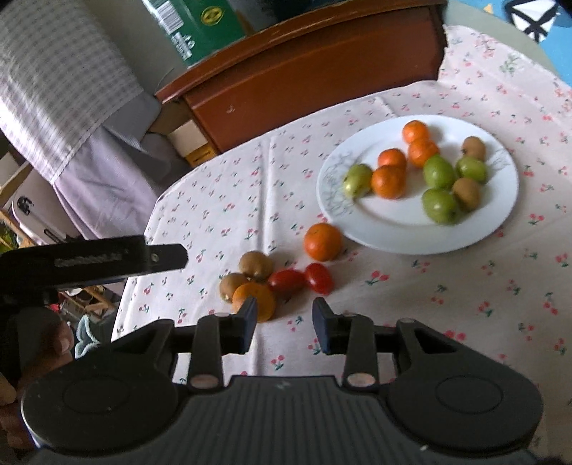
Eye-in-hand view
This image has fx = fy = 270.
Query: How far is it from the orange near (322, 239) over to the tangerine near (388, 180)?
Result: distance from the orange near (322, 239) to the tangerine near (388, 180) is roughly 3.1 in
Query: hey which is further back, the orange near (322, 239) or the cherry-print cloth
Result: Of the pair the orange near (322, 239) and the cherry-print cloth, the one farther out is the orange.
Query: The orange near (322, 239) — how wide is it in reality?
Result: Width-wise, the orange near (322, 239) comes in at 1.3 in.
Query: Can you tell how far the tangerine near (388, 180) is from the camera?
Result: The camera's distance to the tangerine near (388, 180) comes out to 8.3 in.
